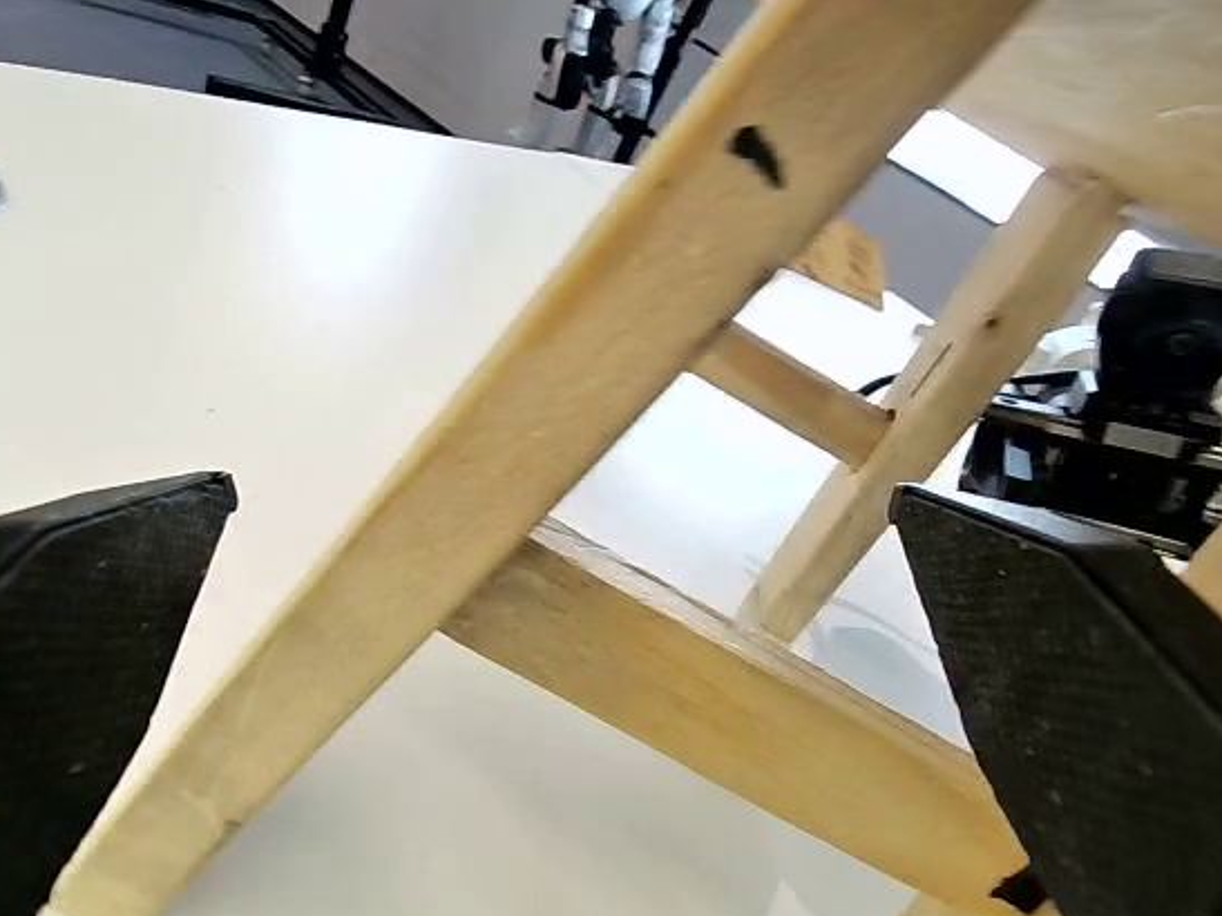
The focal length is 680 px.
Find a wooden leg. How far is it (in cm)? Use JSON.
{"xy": [1035, 262], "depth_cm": 25.9}
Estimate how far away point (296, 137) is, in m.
0.51
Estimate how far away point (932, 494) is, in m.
0.09
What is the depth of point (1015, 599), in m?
0.07
